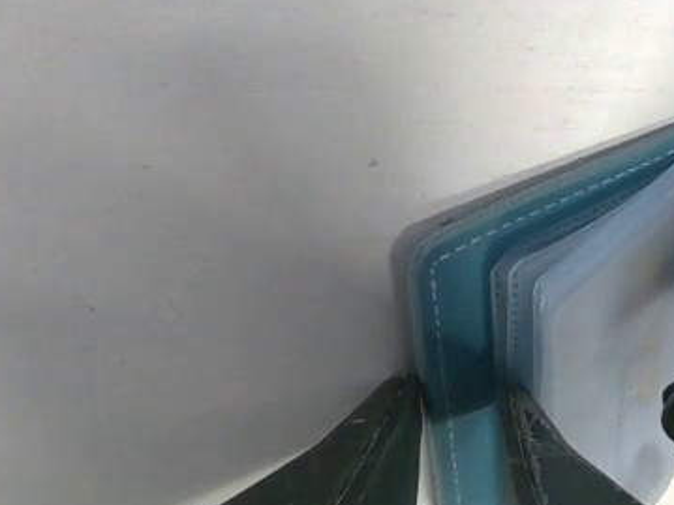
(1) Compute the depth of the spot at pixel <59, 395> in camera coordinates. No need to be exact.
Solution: 12 centimeters.
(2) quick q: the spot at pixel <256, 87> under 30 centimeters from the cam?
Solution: Yes.
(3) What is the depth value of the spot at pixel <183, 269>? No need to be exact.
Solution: 12 centimeters.
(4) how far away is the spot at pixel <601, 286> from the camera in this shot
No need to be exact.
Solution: 14 centimeters.
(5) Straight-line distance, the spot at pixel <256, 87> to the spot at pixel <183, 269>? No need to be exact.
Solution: 3 centimeters.
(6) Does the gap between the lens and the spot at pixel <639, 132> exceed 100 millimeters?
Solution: Yes.
